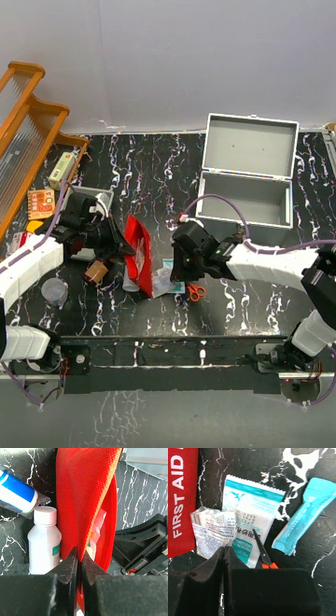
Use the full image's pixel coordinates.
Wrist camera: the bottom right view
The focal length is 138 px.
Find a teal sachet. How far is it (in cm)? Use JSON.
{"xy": [307, 514], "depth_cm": 12.3}
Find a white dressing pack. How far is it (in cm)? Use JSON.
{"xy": [254, 514], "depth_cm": 14.5}
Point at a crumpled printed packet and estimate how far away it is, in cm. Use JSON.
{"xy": [212, 532], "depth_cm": 15.9}
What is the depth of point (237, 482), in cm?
14.0
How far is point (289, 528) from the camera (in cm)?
13.3
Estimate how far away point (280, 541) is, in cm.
14.2
